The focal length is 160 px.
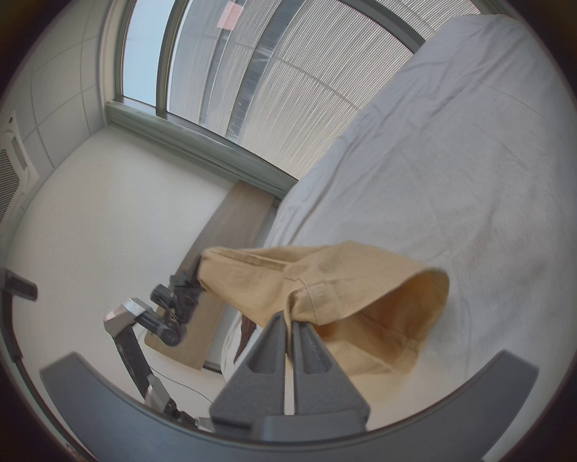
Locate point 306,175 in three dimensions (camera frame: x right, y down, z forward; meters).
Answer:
(0.138, -0.410, 1.112)

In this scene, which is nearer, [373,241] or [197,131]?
[373,241]

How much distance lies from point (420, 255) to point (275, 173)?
1293mm

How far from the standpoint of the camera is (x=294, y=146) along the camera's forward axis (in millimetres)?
1195

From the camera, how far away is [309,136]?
1099mm

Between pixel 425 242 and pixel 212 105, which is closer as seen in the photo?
pixel 425 242

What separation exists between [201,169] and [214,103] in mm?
643

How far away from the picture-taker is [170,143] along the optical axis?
1164 mm

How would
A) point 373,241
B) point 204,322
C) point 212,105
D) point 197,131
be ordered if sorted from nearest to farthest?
point 373,241, point 204,322, point 212,105, point 197,131

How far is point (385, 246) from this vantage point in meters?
0.24

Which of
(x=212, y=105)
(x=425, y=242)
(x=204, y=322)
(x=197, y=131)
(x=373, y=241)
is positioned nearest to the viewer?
(x=425, y=242)

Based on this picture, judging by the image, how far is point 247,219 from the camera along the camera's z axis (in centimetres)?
127.2

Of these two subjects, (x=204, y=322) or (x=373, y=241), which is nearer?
(x=373, y=241)

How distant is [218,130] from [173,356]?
1.77 meters

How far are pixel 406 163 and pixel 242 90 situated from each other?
127.5 centimetres

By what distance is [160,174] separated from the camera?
1.14 metres

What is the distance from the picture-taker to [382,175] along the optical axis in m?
0.33

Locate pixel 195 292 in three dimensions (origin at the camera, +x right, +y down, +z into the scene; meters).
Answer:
(-0.228, 0.151, 0.335)

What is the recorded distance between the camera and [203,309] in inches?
32.94

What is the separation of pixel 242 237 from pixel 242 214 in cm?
21.1

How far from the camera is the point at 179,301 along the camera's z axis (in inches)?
12.89

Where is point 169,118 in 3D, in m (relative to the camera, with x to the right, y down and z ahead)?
(-1.196, -1.129, 1.112)

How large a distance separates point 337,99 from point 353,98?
0.11 m
